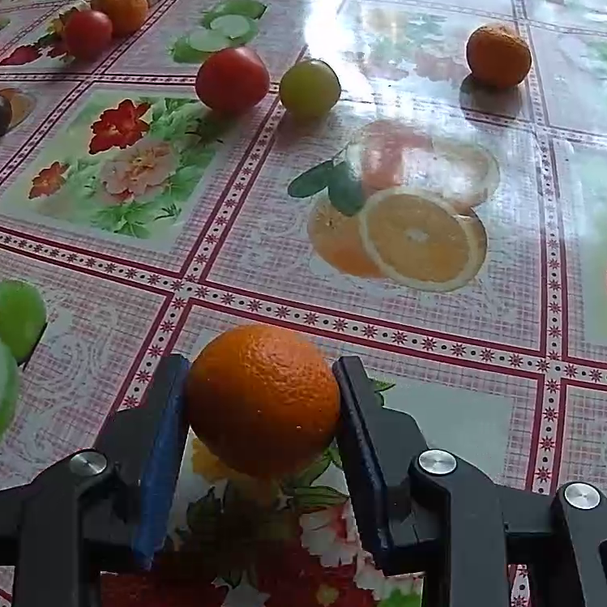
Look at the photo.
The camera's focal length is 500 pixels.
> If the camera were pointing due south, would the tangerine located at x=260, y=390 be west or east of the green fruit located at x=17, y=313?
West.
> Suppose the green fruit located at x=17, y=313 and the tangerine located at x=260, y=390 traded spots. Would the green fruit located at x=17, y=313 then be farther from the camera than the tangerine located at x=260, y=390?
No.
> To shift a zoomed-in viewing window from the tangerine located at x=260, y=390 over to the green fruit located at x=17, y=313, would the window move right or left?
Left.
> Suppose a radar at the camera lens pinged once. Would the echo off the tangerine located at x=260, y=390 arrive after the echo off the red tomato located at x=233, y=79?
No.
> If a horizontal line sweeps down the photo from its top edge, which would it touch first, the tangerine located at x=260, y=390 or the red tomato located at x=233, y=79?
The red tomato.
